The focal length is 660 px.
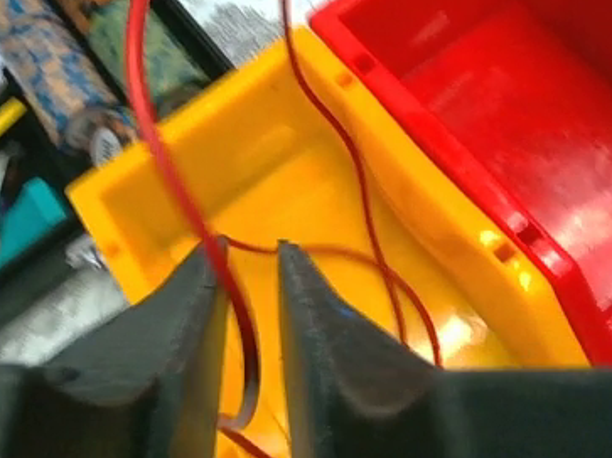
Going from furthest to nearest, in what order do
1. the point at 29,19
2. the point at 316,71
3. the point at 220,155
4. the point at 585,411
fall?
1. the point at 29,19
2. the point at 220,155
3. the point at 316,71
4. the point at 585,411

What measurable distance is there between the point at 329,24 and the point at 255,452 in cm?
16.4

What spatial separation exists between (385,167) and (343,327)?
0.560 ft

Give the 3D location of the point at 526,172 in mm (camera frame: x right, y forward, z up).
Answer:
(101, 310, 26)

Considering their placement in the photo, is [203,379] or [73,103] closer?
[203,379]

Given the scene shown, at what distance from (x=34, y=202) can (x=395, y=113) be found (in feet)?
0.60

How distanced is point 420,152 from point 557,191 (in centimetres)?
9.6

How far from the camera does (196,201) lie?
1.021 feet

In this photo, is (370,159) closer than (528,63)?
Yes

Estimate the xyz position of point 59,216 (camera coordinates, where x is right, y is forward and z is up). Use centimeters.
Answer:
(-11.9, 31.3, 0.6)

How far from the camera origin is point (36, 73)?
12.77 inches

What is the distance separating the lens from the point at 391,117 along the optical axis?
24.8 centimetres

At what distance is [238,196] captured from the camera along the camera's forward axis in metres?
0.33

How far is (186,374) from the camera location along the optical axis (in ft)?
0.25

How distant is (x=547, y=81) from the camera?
32.2 centimetres

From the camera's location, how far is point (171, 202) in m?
0.30

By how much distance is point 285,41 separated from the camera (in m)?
0.27

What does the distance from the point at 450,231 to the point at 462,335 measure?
0.07m

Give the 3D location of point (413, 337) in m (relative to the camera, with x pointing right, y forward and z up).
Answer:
(0.046, 0.296, -0.047)

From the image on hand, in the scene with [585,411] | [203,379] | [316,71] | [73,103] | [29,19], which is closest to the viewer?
[585,411]

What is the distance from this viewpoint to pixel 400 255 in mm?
307

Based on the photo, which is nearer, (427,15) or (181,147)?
(181,147)

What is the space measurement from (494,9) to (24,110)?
250mm
